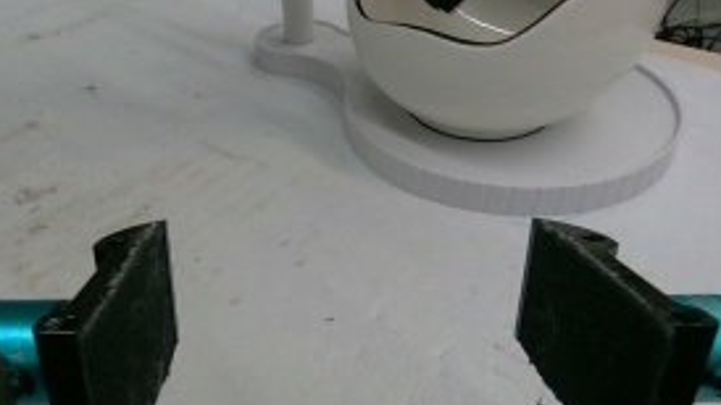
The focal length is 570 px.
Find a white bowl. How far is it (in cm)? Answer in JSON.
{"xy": [498, 67], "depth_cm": 21.8}
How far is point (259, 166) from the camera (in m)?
0.289
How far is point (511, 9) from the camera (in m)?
0.297
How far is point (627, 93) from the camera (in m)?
0.294
